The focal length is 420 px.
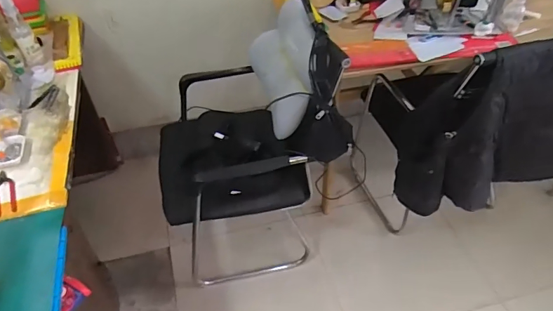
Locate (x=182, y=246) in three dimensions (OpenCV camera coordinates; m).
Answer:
(-0.394, 0.382, 1.736)

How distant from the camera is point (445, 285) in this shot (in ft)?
5.465

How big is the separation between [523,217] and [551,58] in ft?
2.672

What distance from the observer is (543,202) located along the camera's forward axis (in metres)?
1.677

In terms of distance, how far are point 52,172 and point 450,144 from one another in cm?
105.0

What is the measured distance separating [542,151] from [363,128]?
0.658m

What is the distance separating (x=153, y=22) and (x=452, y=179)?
4.365 feet

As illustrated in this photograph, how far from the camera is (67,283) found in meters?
0.938

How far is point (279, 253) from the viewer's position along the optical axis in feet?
5.324

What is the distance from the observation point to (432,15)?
4.981ft

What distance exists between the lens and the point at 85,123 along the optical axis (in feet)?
5.890

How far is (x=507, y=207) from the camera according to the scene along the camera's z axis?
65.69 inches

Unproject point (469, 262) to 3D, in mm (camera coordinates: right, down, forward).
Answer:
(781, 433, 1678)

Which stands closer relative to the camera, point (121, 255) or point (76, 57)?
point (76, 57)

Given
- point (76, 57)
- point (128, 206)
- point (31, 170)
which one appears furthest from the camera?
point (128, 206)

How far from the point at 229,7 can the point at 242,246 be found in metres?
1.032

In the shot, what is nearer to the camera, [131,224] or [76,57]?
[76,57]

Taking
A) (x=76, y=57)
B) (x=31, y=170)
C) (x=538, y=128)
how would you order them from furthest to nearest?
(x=76, y=57), (x=538, y=128), (x=31, y=170)

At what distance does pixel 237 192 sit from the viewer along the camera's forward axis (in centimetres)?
132.7

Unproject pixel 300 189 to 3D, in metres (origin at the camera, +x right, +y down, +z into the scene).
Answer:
(0.078, 0.112, 1.350)

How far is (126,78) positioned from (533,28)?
159.2 centimetres

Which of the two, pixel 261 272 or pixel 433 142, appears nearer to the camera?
pixel 433 142

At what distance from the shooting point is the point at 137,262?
5.204 ft
